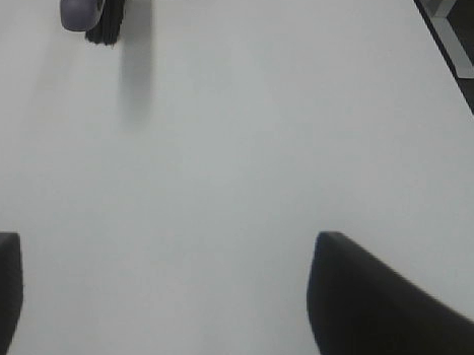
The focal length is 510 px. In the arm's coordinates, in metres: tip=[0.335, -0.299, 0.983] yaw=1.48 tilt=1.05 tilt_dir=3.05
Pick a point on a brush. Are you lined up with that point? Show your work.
Brush: pixel (92, 0)
Where the gripper would land if lowered vertically: below the picture
Error right in the picture: about -0.046 m
Error up in the picture: about 0.253 m
Picture right, in the arm's axes = (cos(yaw), sin(yaw)) = (cos(1.48), sin(1.48)) = (0.091, 0.996)
Picture up, in the arm's axes = (-sin(yaw), cos(yaw)) = (-0.996, 0.091)
Move = error right * picture right + error up * picture up = -0.046 * (0.091, 0.996) + 0.253 * (-0.996, 0.091) = (-0.256, -0.023) m
Target = tip + move = (0.335, -0.299) + (-0.256, -0.023) = (0.079, -0.322) m
Distance to move = sqrt((-0.256)^2 + (-0.023)^2) = 0.257 m
Lined up (within 0.02 m)? 0.257 >= 0.02, so no
